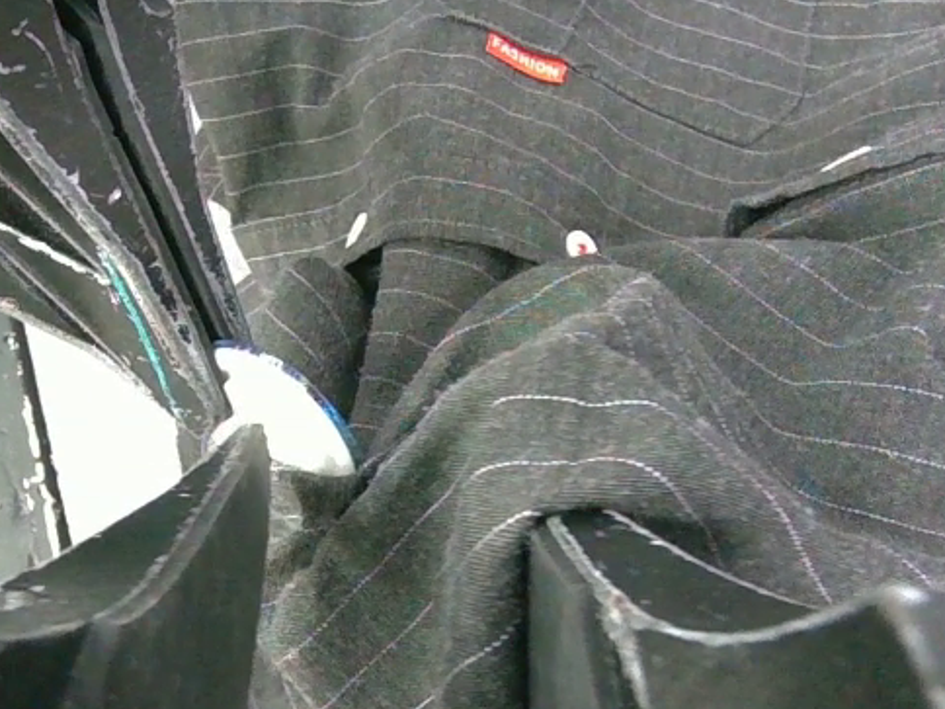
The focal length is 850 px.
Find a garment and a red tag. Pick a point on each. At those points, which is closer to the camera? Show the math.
Garment: at (858, 370), depth ≈ 16.2 cm
Red tag: at (541, 67), depth ≈ 23.5 cm
Comparison: 16.2 < 23.5
Answer: garment
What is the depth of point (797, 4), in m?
0.250
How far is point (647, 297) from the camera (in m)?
0.142
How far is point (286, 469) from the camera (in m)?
0.156
